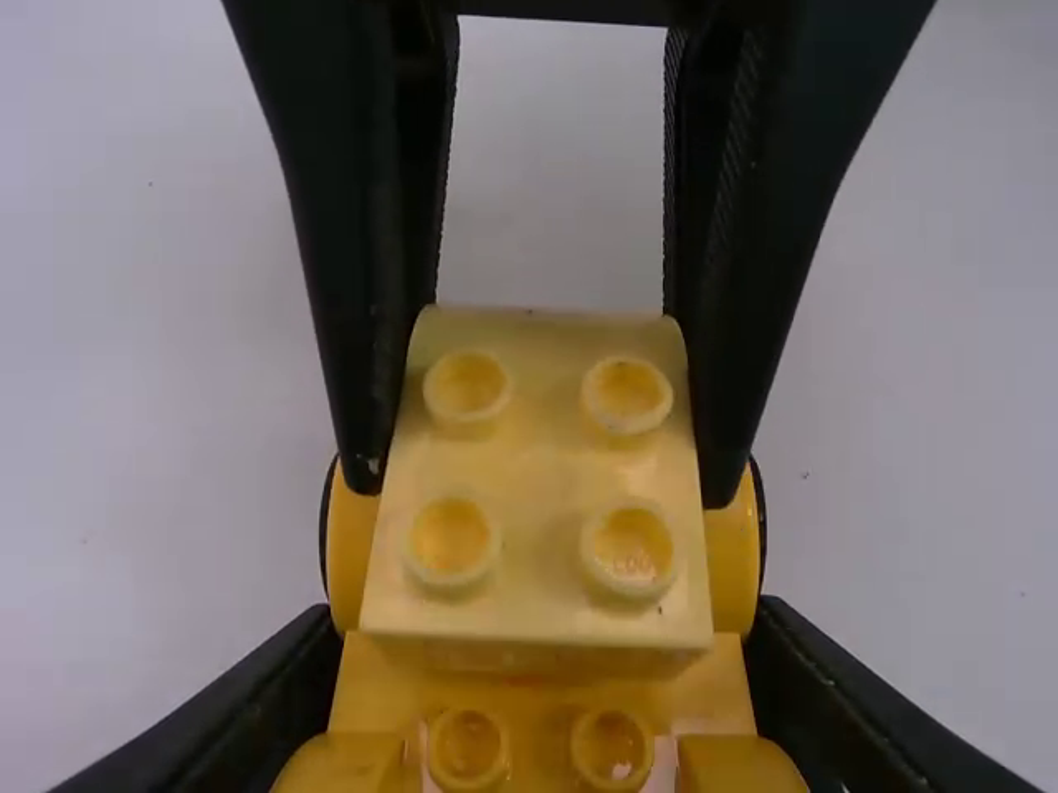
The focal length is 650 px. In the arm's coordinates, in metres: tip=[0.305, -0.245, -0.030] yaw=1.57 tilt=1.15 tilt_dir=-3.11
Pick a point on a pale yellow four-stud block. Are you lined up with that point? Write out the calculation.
Pale yellow four-stud block: at (539, 479)
Going straight down, the gripper lands at: (546, 636)
Gap right in the picture ≈ 0.002 m
Gap up in the picture ≈ 0.005 m
Picture right, in the arm's axes = (cos(yaw), sin(yaw)) = (cos(1.57), sin(1.57)) = (0.001, 1.000)
Picture up, in the arm's axes = (-sin(yaw), cos(yaw)) = (-1.000, 0.001)
Move = gap right · picture right + gap up · picture up = 0.002 · (0.001, 1.000) + 0.005 · (-1.000, 0.001) = (-0.005, 0.002) m
Target = tip + move = (0.305, -0.245) + (-0.005, 0.002) = (0.300, -0.243) m
Distance to move = √((-0.005)² + 0.002²) = 0.005 m
Lined up (within 0.02 m)? 0.005 < 0.02, so yes
